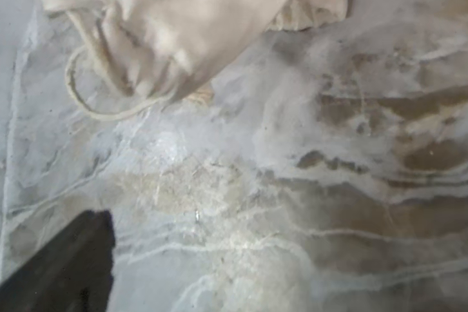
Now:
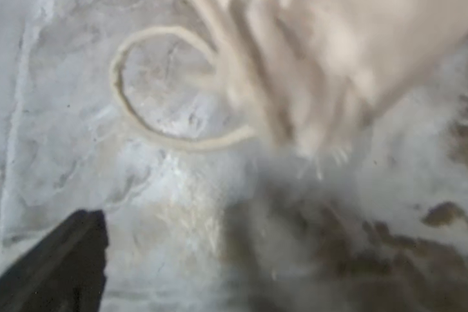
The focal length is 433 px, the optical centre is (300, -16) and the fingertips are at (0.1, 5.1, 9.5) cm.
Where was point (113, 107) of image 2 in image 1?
[82, 108]
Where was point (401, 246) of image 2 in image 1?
[282, 185]
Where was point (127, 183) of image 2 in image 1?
[95, 162]
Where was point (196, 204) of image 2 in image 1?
[143, 172]
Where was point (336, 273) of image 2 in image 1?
[239, 209]
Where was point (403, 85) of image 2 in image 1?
[214, 60]
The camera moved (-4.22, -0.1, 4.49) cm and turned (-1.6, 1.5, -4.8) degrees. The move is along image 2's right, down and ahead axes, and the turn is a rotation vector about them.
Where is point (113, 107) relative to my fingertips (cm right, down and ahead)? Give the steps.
Match in image 1: (82, 108)
Lens distortion: small
Without the rotation = (82, 108) rotated by (1.6, -1.5, 4.8) degrees = (60, 77)
Shift in x = 60 - 113 = -53 px
Pixels from centre = 60 - 300 = -240 px
Depth = (focal length × move right - pixels from centre × move ahead) / shift = (433 × (-4.22) - (-240) × 4.49) / (-53) = (-1827.26 - (-1077.6)) / (-53) = -749.66 / (-53) = 14.1 cm
Right of the camera ≈ -6.1 cm
Down from the camera ≈ 3.8 cm
From the fingertips = (right, down, depth) - fingertips = (-6.1, 3.8, 14.1) - (0.1, 5.1, 9.5) = (-6.2, -1.3, 4.6) cm
Is that point where the fingertips would close? no
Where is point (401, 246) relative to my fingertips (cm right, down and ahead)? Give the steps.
Match in image 1: (282, 185)
Lens distortion: small
Without the rotation = (282, 185) rotated by (1.6, -1.5, 4.8) degrees = (255, 168)
Shift in x = 255 - 401 = -146 px
Pixels from centre = 255 - 300 = -45 px
Depth = (focal length × move right - pixels from centre × move ahead) / shift = (433 × (-4.22) - (-45) × 4.49) / (-146) = (-1827.26 - (-202.05)) / (-146) = -1625.21 / (-146) = 11.1 cm
Right of the camera ≈ 2.6 cm
Down from the camera ≈ 6.2 cm
From the fingertips = (right, down, depth) - fingertips = (2.6, 6.2, 11.1) - (0.1, 5.1, 9.5) = (2.5, 1.1, 1.6) cm
Is that point where the fingertips would close? no
